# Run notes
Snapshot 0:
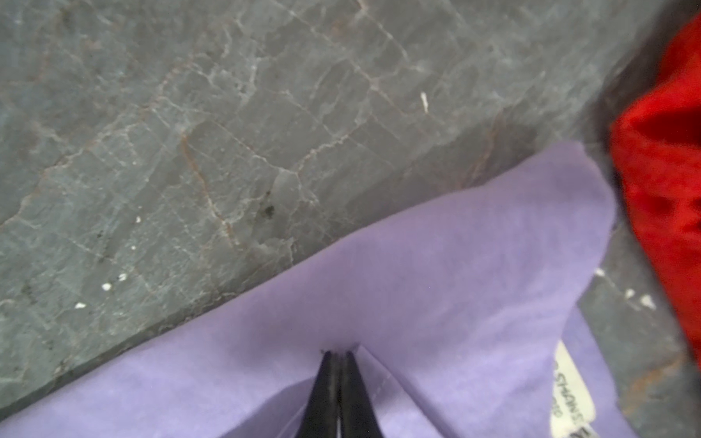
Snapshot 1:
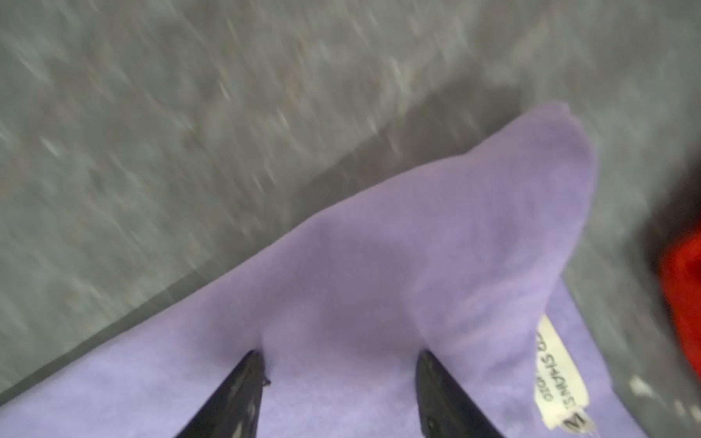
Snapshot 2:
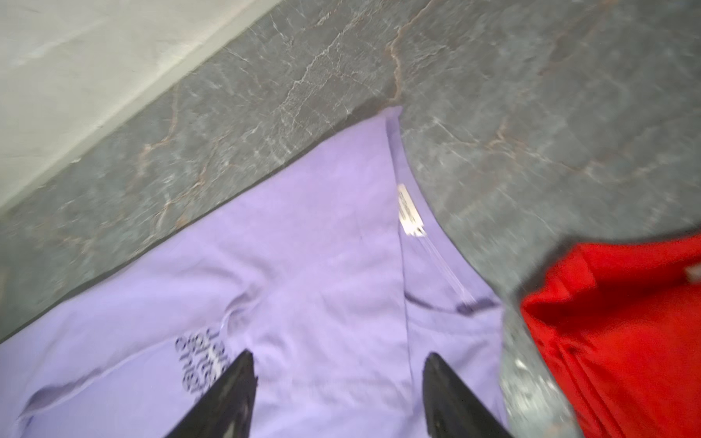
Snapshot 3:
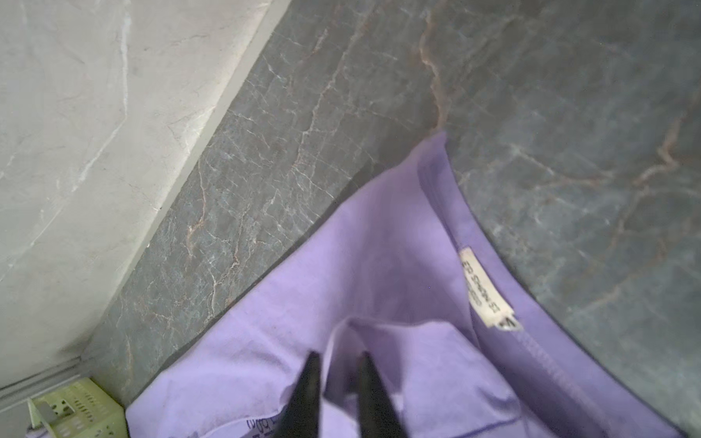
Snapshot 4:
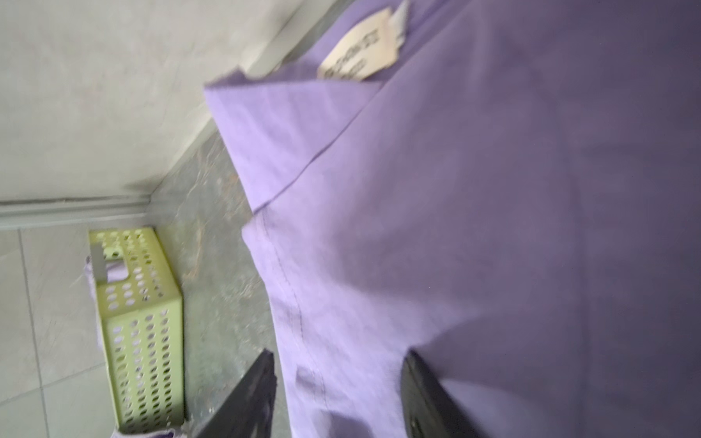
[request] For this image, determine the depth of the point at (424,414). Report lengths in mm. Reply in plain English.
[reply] 72 millimetres, roughly.
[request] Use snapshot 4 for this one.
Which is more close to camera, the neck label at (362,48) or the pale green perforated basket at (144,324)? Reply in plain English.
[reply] The neck label is closer.
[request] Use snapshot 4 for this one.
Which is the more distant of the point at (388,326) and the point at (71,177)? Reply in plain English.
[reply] The point at (71,177) is more distant.
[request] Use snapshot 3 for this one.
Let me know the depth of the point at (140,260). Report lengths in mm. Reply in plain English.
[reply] Maybe 358 millimetres.
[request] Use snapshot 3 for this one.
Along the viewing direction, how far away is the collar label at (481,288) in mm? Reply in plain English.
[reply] 152 millimetres.
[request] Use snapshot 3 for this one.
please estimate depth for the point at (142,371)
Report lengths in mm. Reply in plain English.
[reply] The depth is 399 millimetres.
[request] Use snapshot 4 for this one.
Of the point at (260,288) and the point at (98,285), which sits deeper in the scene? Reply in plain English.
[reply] It would be the point at (98,285).
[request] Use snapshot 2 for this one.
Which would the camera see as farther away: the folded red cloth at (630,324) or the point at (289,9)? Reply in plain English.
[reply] Farther: the point at (289,9)
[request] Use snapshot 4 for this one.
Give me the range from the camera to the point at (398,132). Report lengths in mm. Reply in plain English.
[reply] Close to 88 millimetres.
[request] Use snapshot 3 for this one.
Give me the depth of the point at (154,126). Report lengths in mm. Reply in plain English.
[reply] 249 millimetres, roughly.
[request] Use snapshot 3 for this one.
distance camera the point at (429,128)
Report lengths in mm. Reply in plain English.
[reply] Depth: 157 millimetres.
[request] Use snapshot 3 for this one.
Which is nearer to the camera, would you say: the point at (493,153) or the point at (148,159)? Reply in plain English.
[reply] Closer: the point at (493,153)
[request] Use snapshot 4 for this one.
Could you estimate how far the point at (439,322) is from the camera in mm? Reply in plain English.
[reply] I'd say 89 millimetres.
